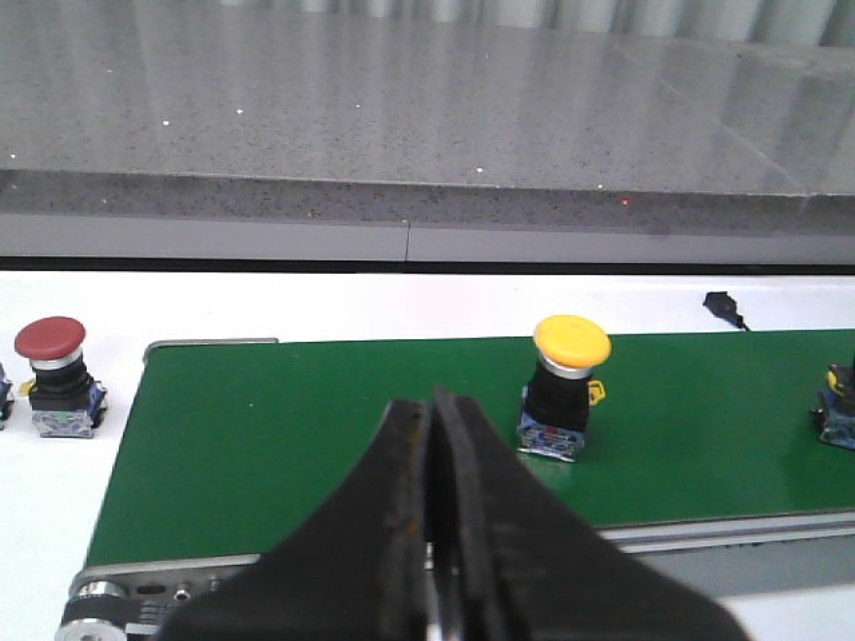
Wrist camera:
> Making a two-panel strip of the red button at pixel (48, 339) and the yellow button at pixel (571, 341) arranged as they are in the photo, which panel goes on the right, the yellow button at pixel (571, 341) or the red button at pixel (48, 339)? Return JSON.
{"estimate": "the yellow button"}
> If this photo were mirrored by mistake, on which side of the red button at pixel (48, 339) would the yellow button at pixel (571, 341) appear, right or left? Return JSON.
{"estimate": "left"}
